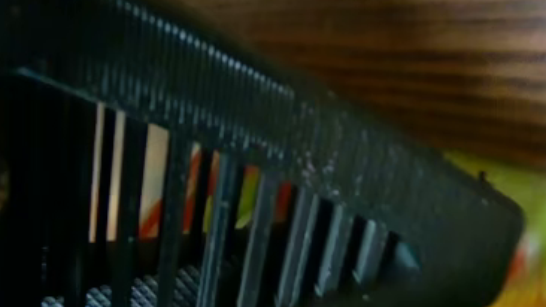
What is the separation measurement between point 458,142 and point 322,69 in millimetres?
34

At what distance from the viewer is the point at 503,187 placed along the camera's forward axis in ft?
0.31

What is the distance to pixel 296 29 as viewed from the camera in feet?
0.37

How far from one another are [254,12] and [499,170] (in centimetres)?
6.6

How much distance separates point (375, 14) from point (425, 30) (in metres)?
0.01

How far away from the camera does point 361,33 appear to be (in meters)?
0.10

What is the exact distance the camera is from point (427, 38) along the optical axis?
9.4 centimetres

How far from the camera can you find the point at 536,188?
3.60 inches

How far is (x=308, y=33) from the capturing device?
0.11 meters

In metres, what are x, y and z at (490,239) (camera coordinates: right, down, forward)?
(0.030, 0.012, 0.070)

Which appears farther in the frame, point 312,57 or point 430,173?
point 312,57

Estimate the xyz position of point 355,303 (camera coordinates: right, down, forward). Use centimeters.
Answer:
(1.0, 1.9, 6.0)

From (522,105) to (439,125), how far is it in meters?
0.02

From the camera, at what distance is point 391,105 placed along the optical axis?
0.10 meters

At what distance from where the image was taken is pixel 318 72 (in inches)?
4.51

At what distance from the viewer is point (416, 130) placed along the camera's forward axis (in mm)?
104

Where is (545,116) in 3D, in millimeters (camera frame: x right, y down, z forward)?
(46, -6, 86)
